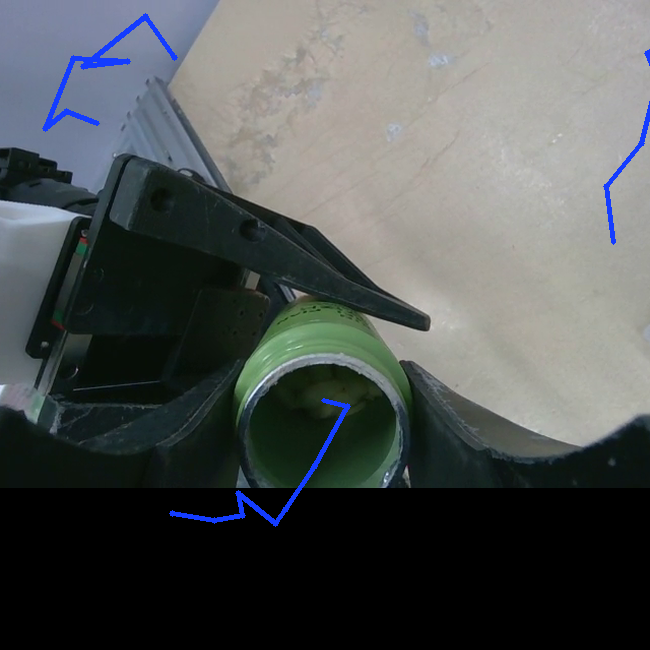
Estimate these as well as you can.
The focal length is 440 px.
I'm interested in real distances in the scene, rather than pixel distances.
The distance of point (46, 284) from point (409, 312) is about thirteen centimetres.
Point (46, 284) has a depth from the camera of fourteen centimetres.
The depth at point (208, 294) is eighteen centimetres.
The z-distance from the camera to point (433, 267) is thirty-six centimetres.
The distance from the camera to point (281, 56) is forty-nine centimetres.
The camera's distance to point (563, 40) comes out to thirty-two centimetres.
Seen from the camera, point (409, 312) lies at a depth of seventeen centimetres.
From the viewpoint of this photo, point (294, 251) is sixteen centimetres away.
